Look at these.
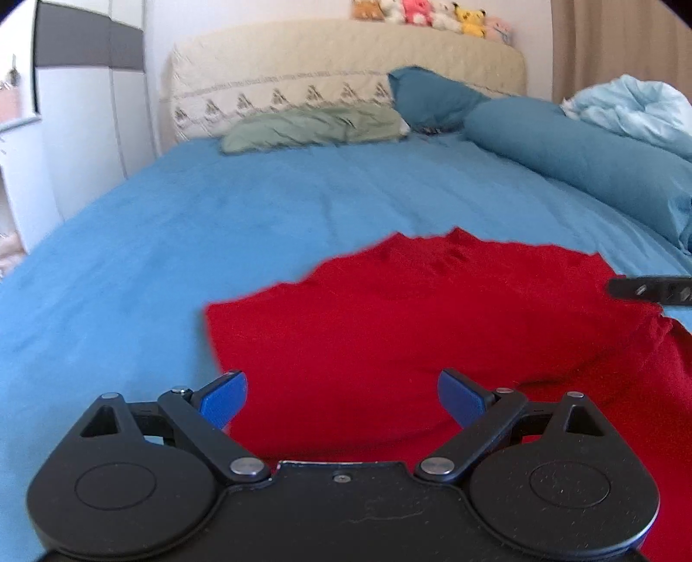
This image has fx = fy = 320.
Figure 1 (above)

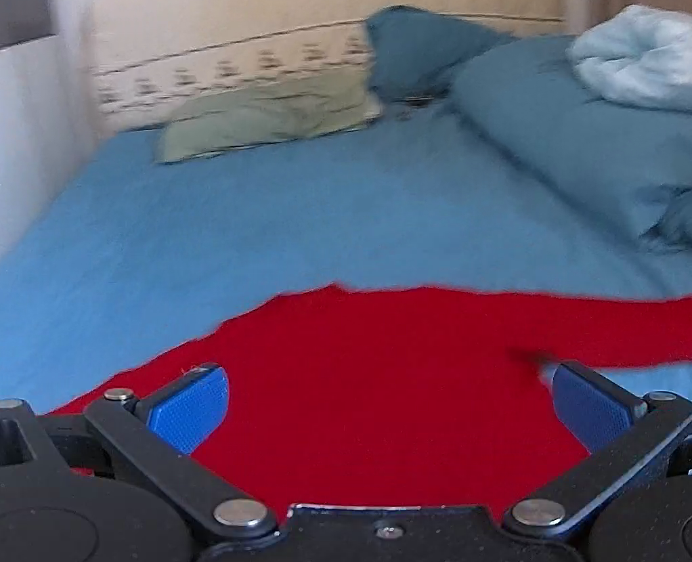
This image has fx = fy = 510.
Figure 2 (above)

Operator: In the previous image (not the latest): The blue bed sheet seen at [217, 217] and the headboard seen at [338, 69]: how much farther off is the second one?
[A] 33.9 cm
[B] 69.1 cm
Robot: B
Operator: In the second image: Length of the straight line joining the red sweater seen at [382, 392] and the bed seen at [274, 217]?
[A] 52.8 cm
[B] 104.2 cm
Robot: A
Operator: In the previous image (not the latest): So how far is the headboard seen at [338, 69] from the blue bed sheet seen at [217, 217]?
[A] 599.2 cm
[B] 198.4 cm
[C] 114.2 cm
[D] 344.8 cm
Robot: C
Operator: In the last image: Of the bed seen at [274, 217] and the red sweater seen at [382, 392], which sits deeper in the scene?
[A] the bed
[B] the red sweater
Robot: A
